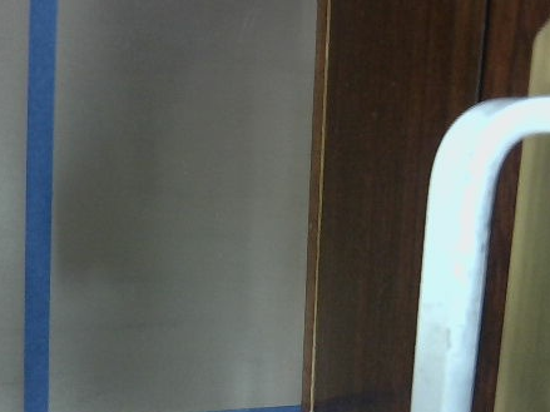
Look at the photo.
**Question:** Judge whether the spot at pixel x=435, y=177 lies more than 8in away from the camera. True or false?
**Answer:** false

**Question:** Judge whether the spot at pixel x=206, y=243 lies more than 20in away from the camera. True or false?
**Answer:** false

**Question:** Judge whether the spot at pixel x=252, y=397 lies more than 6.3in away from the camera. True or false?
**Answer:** true

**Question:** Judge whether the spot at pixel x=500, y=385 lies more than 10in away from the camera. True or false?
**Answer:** false

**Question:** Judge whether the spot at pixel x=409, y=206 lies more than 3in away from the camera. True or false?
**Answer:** true

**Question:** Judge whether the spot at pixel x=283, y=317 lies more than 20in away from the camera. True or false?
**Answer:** false

